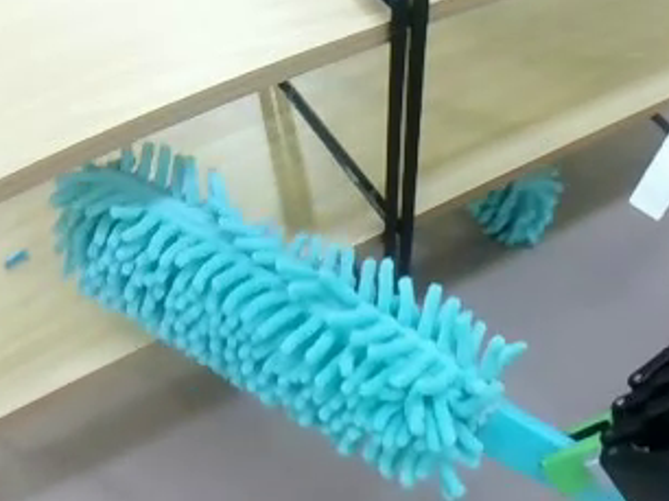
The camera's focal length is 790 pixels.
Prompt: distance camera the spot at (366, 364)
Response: Approx. 37 cm

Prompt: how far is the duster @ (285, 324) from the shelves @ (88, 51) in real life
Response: Approx. 18 cm

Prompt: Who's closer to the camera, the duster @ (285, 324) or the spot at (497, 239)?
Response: The duster @ (285, 324)

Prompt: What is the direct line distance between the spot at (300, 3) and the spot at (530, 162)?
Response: Approx. 25 cm

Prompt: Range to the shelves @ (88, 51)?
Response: Approx. 40 cm

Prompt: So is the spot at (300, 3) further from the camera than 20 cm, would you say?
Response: Yep

